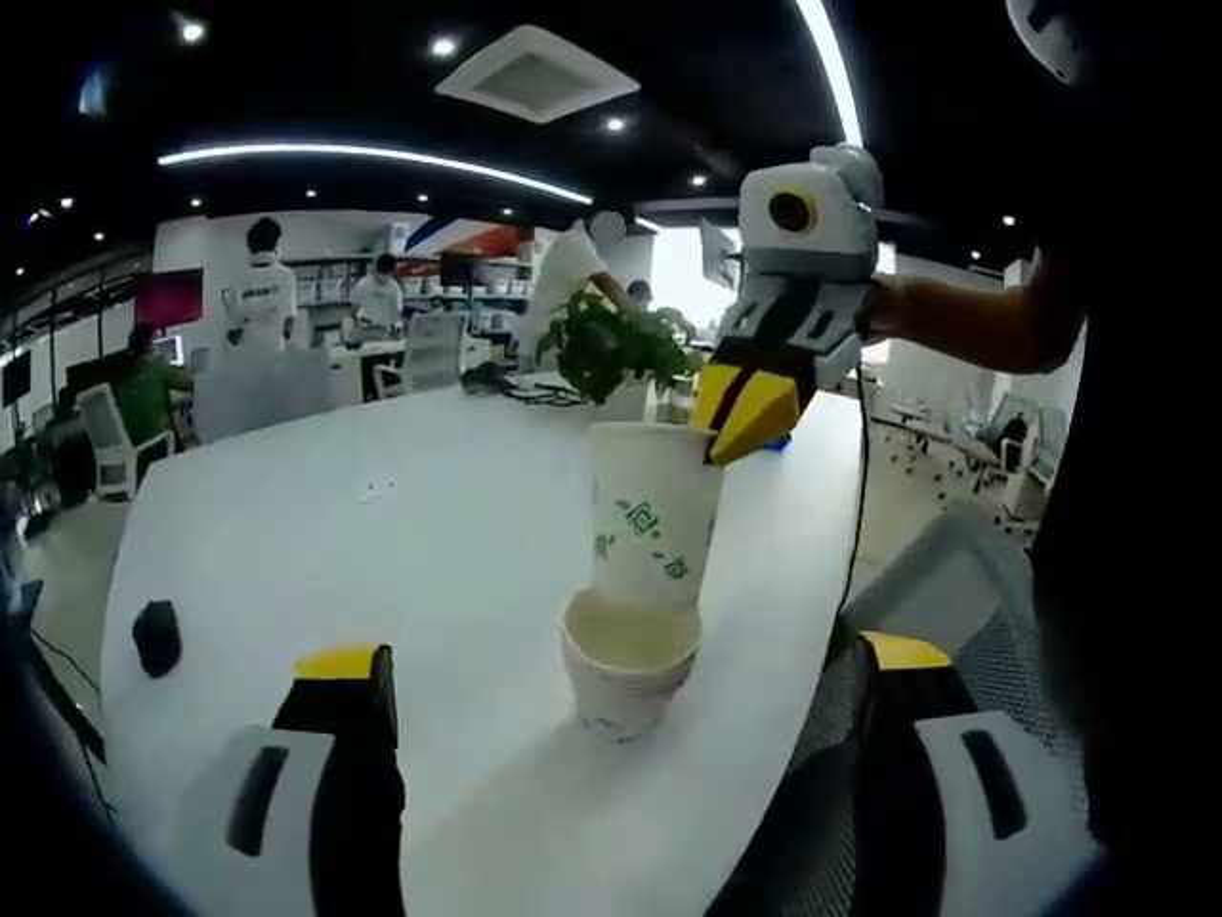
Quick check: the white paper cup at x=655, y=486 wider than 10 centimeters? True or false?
False
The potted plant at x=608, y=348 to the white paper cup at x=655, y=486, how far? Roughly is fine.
Roughly 70 centimeters.
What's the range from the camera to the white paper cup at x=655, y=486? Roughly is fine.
17 centimeters or so.
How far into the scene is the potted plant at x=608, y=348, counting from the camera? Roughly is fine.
Maybe 83 centimeters.
